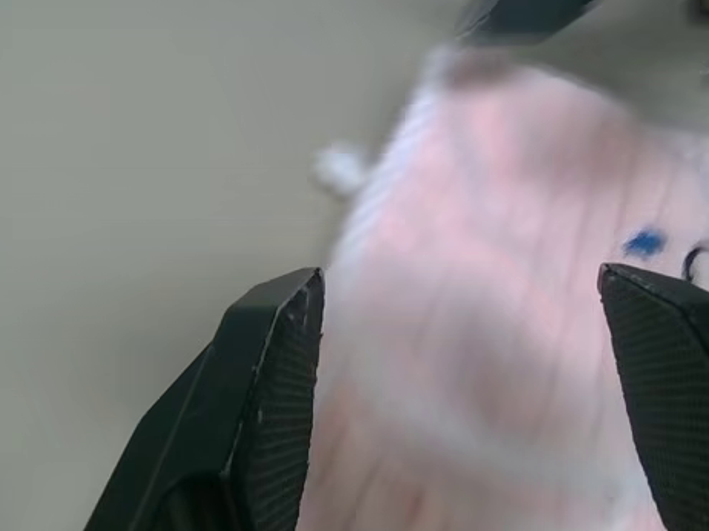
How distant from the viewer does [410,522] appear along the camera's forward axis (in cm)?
15.0

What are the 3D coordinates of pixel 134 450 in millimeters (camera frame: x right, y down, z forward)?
(-23, 19, 65)

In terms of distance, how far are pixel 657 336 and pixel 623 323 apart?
13mm

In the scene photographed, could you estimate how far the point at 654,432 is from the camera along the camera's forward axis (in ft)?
0.270

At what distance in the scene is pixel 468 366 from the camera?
0.545 feet

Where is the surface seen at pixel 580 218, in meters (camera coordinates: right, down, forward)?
(0.076, -0.016, 0.198)

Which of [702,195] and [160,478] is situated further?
[702,195]

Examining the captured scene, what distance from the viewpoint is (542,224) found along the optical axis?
19.6 cm

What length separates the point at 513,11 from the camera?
0.555ft

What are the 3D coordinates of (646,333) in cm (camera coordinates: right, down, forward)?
(4.2, 1.0, 8.5)

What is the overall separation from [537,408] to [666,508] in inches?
3.22

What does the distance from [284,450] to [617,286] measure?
58 mm

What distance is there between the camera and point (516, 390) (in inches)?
6.38

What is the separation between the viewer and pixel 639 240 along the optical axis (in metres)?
0.194

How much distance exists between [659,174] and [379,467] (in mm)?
148

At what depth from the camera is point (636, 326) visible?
89 mm

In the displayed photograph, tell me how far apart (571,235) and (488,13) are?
0.076 metres

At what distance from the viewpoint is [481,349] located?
0.168 meters
